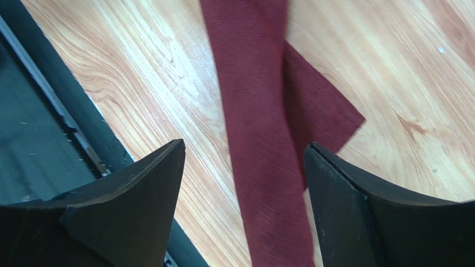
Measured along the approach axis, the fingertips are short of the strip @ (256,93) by 5 cm.
